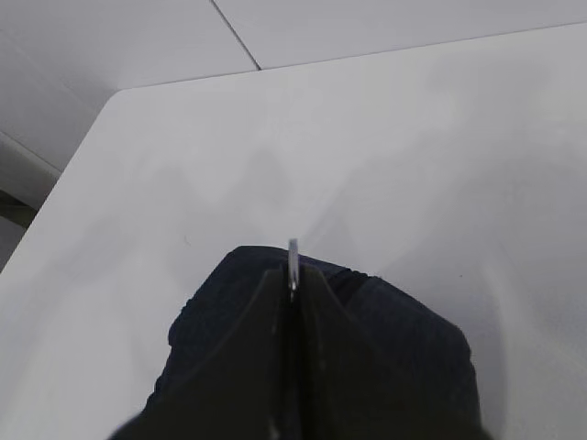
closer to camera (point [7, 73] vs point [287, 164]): Point [287, 164].
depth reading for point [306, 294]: 3.9 in.
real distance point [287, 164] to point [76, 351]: 11.9 in.
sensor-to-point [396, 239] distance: 15.1 in.
